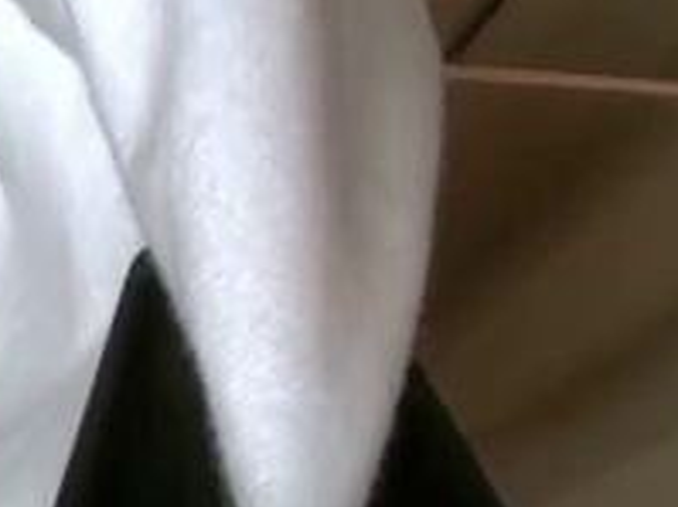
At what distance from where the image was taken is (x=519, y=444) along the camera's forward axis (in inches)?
50.58

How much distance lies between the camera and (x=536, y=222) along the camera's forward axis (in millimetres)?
1112

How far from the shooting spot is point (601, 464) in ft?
3.94

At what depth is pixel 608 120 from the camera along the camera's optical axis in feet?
3.26

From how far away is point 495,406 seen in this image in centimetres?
128.6

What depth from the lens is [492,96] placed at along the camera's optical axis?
1079 mm

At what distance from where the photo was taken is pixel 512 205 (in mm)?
1123

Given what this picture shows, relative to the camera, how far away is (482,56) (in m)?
1.07

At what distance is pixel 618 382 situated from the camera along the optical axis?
1128mm

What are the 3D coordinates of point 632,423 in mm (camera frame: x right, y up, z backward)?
(285, -171, -1140)
